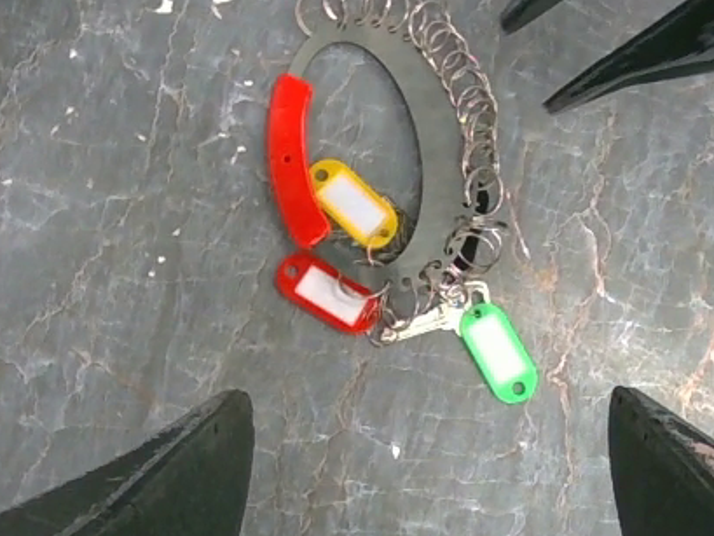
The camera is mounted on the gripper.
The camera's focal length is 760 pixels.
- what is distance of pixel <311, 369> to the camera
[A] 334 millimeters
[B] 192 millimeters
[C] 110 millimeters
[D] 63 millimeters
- A
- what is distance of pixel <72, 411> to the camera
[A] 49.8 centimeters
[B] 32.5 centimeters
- B
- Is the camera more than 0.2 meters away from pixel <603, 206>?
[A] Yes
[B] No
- A
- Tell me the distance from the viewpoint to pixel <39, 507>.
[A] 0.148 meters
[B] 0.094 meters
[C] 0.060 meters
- B
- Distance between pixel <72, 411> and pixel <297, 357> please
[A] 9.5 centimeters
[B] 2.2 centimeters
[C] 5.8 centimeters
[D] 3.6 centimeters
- A
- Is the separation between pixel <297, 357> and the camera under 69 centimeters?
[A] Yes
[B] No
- A
